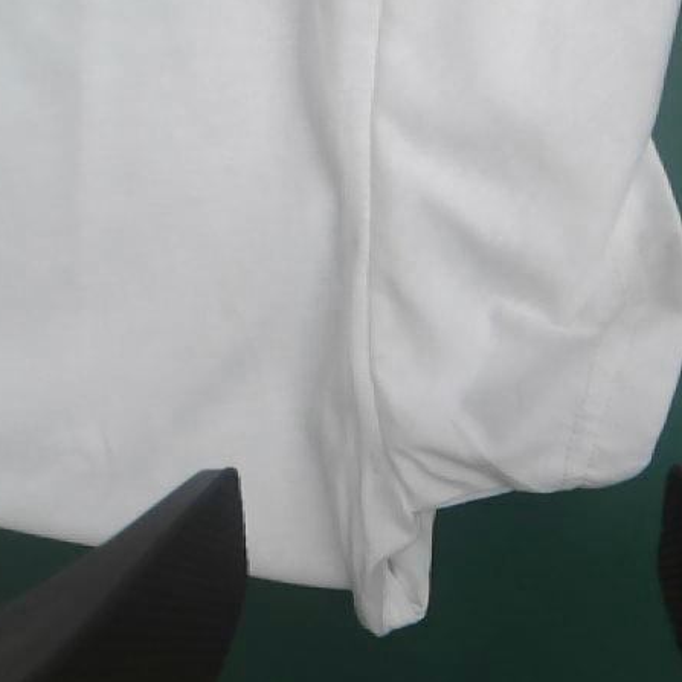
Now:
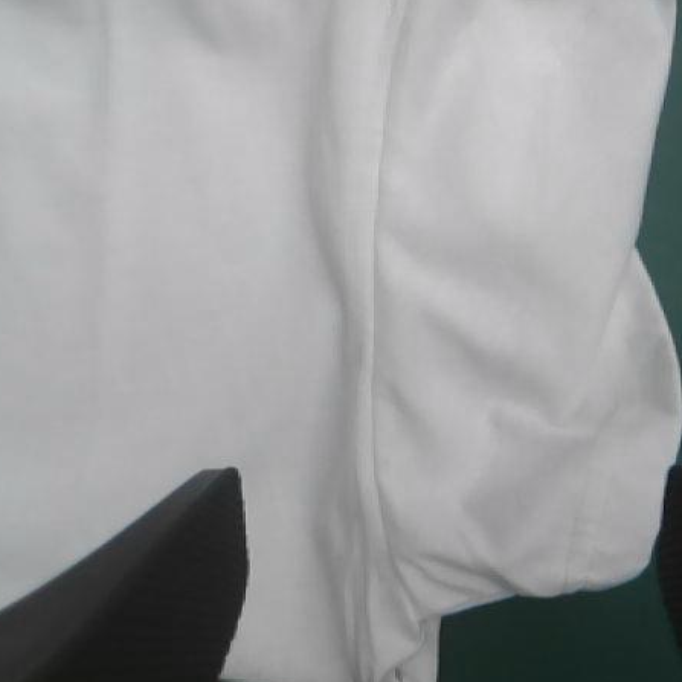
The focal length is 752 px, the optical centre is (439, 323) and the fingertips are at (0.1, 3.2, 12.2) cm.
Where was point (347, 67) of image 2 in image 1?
out of view
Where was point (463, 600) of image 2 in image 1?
[458, 494]
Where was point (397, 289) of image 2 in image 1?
[395, 175]
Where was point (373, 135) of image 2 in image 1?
[370, 4]
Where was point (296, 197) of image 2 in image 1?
[287, 75]
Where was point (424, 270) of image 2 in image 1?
[425, 156]
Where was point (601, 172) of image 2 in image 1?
[619, 51]
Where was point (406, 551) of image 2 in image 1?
[402, 444]
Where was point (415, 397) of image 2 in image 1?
[414, 291]
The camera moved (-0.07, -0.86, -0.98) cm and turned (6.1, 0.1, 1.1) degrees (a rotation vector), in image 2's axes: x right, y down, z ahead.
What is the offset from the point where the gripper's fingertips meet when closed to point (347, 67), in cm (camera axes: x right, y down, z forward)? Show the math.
Same point in image 1: out of view, so can't triangulate
Depth by eye ≈ 22.6 cm
Right of the camera = (x − centre x) × depth ÷ focal length = (347 − 439) × 22.6 ÷ 752 = -2.8 cm
Down from the camera = (y − centre y) × depth ÷ focal length = (67 − 323) × 22.6 ÷ 752 = -7.7 cm
From the fingertips = (right, down, depth) − fingertips = (-2.8, -7.7, 22.6) − (0.1, 3.2, 12.2) = (-2.9, -10.9, 10.4) cm
If I closed now, would that point be between the fingertips? no
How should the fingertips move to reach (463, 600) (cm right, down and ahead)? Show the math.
Same point in image 1: (458, 494)
Lens distortion: small, but the shift is too small to rely on once the turn is undone
Depth by eye ≈ 23.0 cm
Right of the camera = (x − centre x) × depth ÷ focal length = (463 − 439) × 23.0 ÷ 752 = 0.7 cm
Down from the camera = (y − centre y) × depth ÷ focal length = (600 − 323) × 23.0 ÷ 752 = 8.5 cm
From the fingertips = (right, down, depth) − fingertips = (0.7, 8.5, 23.0) − (0.1, 3.2, 12.2) = (0.6, 5.3, 10.8) cm
If I closed now, would that point be between the fingertips? no
